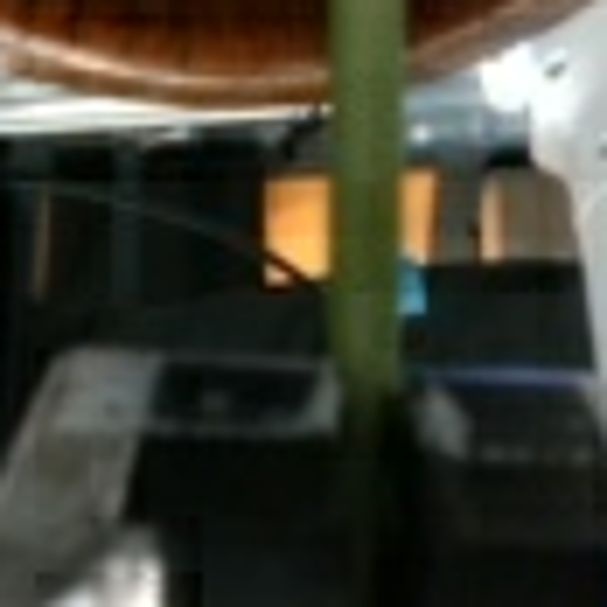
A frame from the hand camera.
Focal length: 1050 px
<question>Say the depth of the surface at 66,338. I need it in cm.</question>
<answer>The surface at 66,338 sits about 122.5cm away.</answer>
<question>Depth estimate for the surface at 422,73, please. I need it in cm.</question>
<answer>It's about 11.6cm away.</answer>
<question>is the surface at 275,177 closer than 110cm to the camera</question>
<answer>nope</answer>
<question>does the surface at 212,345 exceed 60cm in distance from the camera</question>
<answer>yep</answer>
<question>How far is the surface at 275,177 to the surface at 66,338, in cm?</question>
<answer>I'd say 121.6cm.</answer>
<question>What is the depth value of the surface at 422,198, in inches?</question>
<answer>The surface at 422,198 sits about 94.2in away.</answer>
